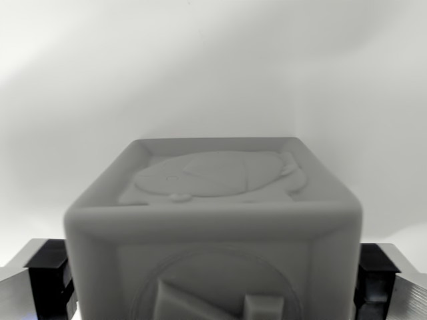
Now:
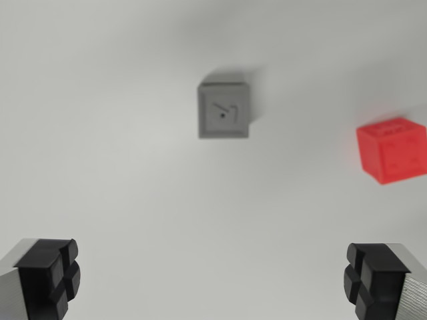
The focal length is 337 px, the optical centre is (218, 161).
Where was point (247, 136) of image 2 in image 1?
out of view
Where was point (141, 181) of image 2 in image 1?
out of view
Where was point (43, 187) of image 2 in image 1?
out of view
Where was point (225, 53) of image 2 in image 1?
[222, 29]
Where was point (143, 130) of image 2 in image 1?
out of view
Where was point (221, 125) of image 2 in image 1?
out of view
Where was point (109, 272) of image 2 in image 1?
out of view
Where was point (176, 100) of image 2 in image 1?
[52, 196]
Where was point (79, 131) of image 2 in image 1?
out of view
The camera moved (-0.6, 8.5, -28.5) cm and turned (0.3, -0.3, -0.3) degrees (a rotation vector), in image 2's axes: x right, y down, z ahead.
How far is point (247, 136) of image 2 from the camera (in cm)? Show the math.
In image 1: out of view, so can't triangulate
Estimated depth ~ 36.2 cm
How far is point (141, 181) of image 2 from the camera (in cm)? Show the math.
In image 1: out of view, so can't triangulate
Estimated depth ~ 43.4 cm
